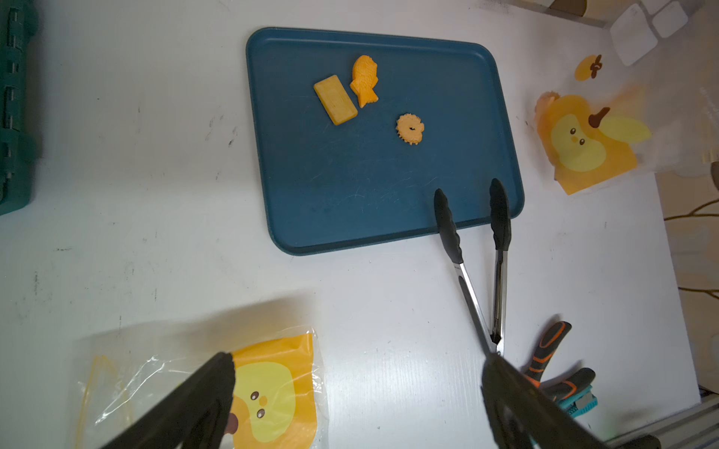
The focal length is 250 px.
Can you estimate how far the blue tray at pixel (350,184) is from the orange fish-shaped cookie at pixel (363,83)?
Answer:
approx. 12.8cm
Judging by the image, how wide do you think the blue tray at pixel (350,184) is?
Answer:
approx. 27.3cm
